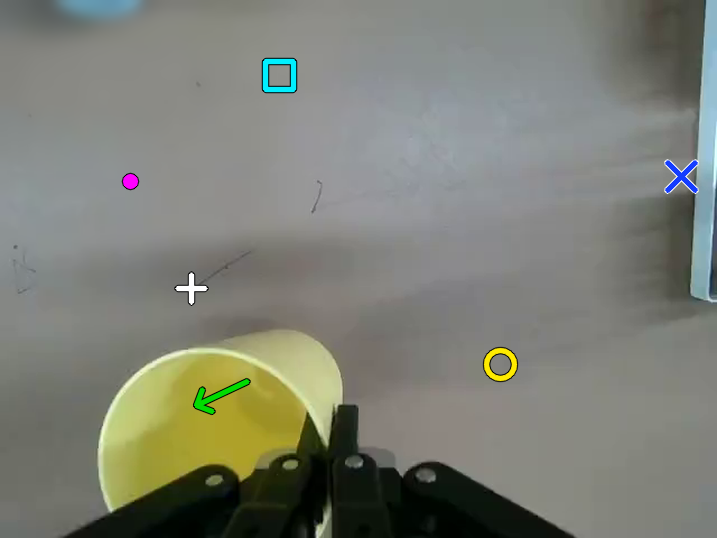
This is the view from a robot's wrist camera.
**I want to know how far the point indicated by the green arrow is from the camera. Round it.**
Close to 19 cm.

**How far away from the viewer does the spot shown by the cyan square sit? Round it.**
I'd say 26 cm.

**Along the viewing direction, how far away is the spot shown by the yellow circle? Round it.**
The spot shown by the yellow circle sits about 29 cm away.

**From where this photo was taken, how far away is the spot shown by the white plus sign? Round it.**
Depth: 28 cm.

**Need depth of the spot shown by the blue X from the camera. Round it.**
Its depth is about 28 cm.

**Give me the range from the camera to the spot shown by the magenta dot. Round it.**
I'd estimate 27 cm.

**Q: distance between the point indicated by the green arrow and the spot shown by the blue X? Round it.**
~32 cm

